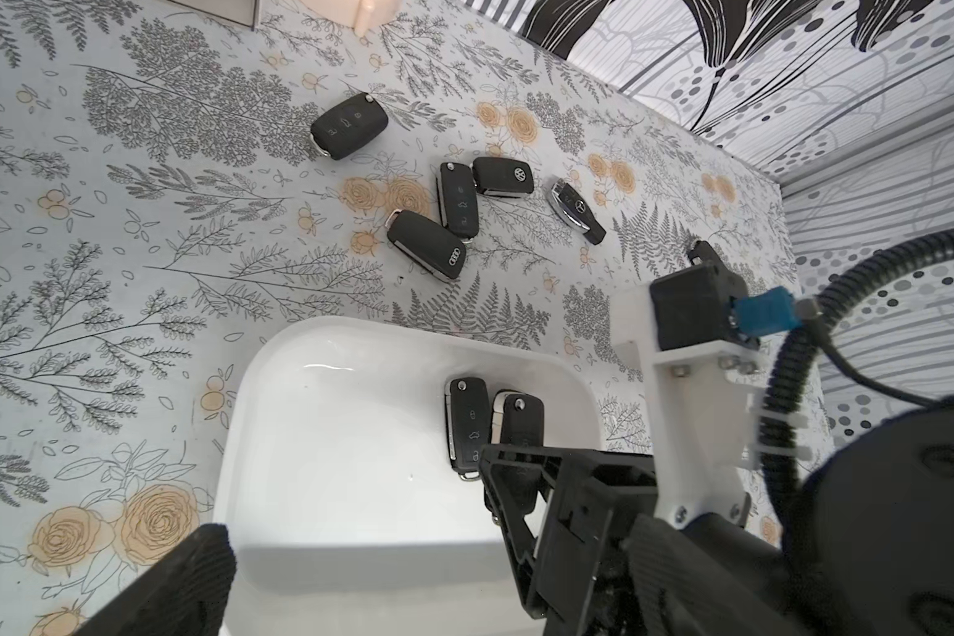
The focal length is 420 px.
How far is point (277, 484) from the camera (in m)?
0.258
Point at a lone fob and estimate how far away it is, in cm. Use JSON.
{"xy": [350, 124], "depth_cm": 32.9}
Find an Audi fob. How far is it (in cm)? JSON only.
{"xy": [427, 243], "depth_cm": 33.2}
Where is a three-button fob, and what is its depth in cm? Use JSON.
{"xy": [458, 198], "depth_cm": 35.9}
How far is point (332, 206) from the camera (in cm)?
32.5
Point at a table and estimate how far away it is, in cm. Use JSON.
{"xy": [16, 315], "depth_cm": 22.8}
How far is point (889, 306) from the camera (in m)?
0.587
